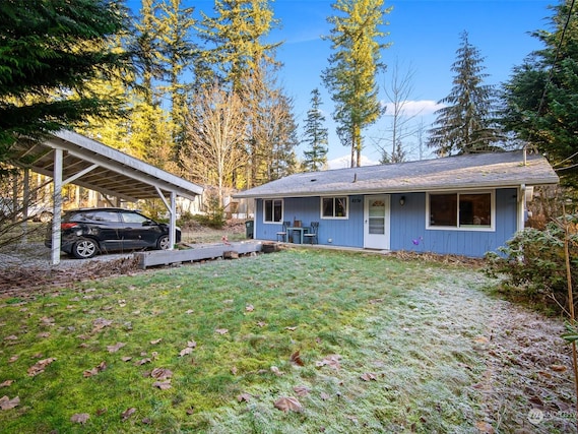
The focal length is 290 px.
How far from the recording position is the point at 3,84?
7.60 ft

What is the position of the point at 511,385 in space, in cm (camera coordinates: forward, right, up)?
(261, 192, -146)

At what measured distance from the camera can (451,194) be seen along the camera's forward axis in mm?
9662

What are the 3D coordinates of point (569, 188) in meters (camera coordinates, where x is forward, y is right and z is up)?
(14.40, 13.25, 1.35)

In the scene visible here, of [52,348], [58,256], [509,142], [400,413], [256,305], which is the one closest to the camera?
[400,413]

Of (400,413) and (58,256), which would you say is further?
(58,256)

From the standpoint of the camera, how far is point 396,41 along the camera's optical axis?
65.8 ft

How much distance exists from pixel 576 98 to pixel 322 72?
15.5 m

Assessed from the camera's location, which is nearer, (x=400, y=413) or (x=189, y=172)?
(x=400, y=413)

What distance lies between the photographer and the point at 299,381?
2450mm

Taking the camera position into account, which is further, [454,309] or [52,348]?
[454,309]

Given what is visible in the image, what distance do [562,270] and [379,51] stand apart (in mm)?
20011

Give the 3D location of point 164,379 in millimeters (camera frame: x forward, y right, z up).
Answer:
(2360, -1028, -1332)

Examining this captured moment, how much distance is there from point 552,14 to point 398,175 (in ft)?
36.3

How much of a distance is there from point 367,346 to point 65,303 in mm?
4342

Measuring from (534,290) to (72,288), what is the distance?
26.2ft

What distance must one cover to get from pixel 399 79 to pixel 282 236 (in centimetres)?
1198

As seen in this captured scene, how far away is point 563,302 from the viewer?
4682 millimetres

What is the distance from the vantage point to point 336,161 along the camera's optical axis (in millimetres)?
27613

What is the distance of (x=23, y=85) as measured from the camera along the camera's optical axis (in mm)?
2575

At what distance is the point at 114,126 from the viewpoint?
18057mm

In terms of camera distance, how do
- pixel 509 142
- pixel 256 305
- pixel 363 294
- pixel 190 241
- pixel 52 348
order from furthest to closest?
1. pixel 509 142
2. pixel 190 241
3. pixel 363 294
4. pixel 256 305
5. pixel 52 348

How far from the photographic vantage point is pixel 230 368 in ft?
8.50
